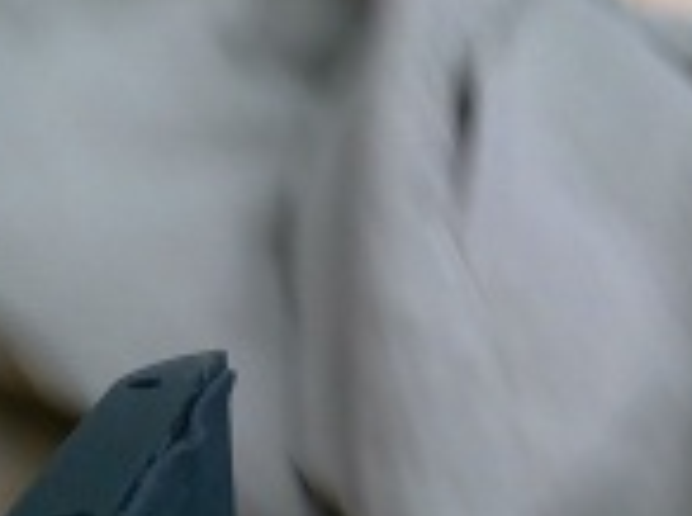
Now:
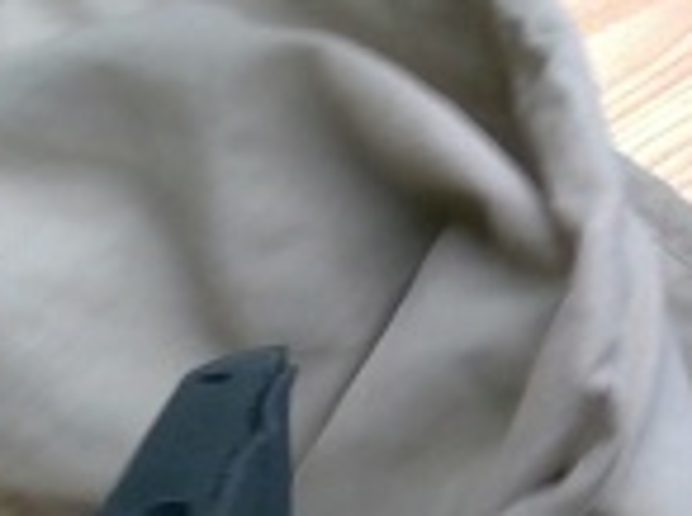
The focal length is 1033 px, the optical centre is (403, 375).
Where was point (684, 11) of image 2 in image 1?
out of view
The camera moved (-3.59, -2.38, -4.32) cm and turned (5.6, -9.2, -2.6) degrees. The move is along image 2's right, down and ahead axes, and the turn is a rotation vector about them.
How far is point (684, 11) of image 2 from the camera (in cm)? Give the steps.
In image 1: out of view, so can't triangulate
Depth: about 35.7 cm
